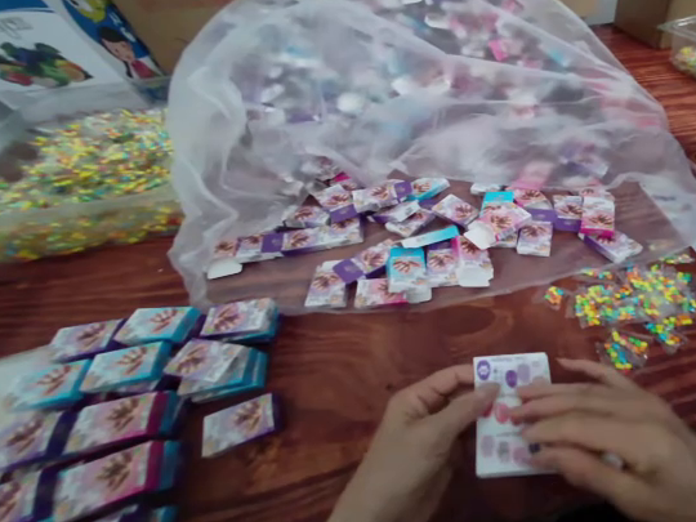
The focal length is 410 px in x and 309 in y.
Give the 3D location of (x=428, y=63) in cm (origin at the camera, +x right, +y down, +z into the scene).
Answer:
(10.9, -41.3, 58.1)

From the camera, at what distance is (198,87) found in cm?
57.2

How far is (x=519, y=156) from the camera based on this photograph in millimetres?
486

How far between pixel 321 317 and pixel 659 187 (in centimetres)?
48.7

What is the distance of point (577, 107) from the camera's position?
1.794 feet

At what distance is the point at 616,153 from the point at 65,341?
2.302 ft

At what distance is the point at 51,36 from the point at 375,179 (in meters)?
0.66

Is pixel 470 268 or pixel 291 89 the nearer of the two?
pixel 470 268

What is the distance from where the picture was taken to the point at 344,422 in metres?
0.46

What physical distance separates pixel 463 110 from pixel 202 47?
0.41 meters

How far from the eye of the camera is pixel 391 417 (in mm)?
318

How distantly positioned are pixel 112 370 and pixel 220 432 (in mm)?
130

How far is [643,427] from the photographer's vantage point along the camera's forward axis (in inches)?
8.67

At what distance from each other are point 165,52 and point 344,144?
1.953ft

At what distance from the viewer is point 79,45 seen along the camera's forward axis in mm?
818

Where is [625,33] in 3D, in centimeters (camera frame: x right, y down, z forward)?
(68.1, -77.3, 75.7)

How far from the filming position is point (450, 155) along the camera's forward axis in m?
0.59

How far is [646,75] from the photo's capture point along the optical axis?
0.65 m

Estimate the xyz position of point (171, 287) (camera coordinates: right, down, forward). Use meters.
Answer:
(-0.205, 0.032, 0.649)

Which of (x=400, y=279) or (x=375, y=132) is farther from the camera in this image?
(x=375, y=132)
